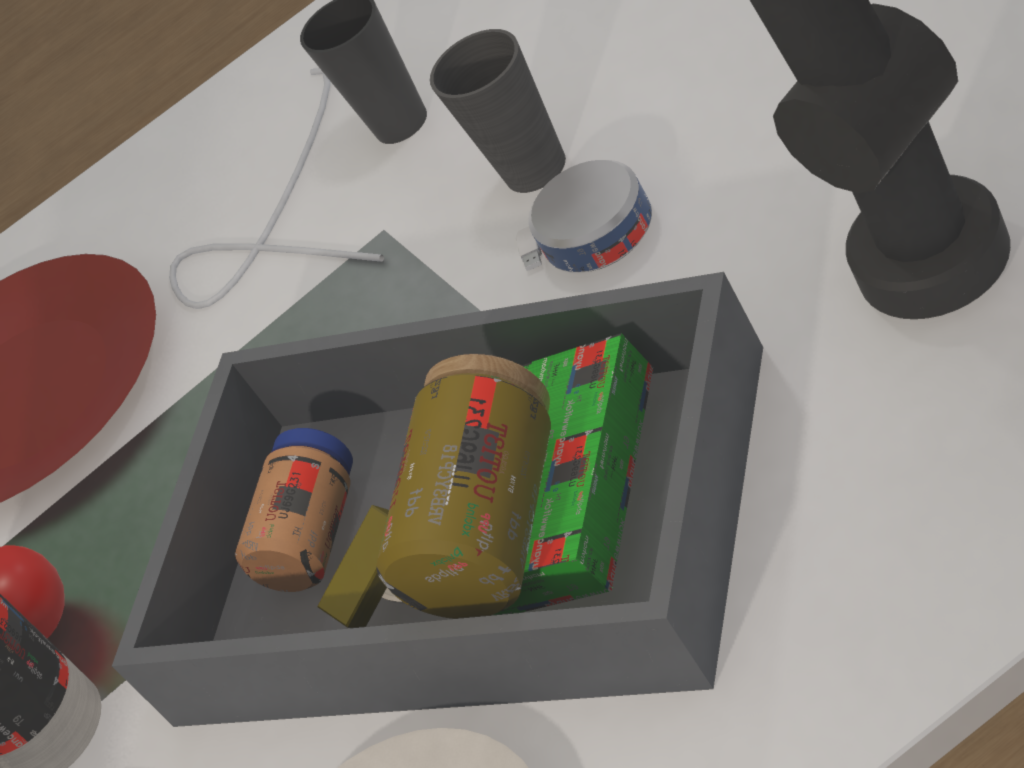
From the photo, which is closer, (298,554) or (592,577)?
(592,577)

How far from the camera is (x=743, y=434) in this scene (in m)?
1.30

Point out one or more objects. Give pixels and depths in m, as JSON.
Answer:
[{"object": "cup", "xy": [500, 107], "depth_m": 1.497}]

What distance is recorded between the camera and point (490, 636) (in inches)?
47.26

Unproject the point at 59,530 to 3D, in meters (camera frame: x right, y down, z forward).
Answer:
(-0.337, 0.109, 1.545)

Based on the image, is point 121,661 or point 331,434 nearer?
point 121,661

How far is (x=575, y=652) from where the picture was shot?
119.7cm

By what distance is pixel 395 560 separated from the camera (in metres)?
1.20

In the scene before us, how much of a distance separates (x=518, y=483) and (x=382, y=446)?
240 millimetres

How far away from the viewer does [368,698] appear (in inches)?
50.59

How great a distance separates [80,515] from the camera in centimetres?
154.6

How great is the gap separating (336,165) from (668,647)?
65.7 cm

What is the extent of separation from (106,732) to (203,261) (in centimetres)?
44.8

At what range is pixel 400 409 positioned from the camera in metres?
1.47

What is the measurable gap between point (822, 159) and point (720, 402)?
0.16 m

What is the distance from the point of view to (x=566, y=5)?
5.582ft

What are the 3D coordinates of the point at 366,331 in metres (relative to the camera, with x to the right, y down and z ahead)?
(-0.100, -0.036, 1.420)

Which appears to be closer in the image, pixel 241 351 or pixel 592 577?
pixel 592 577
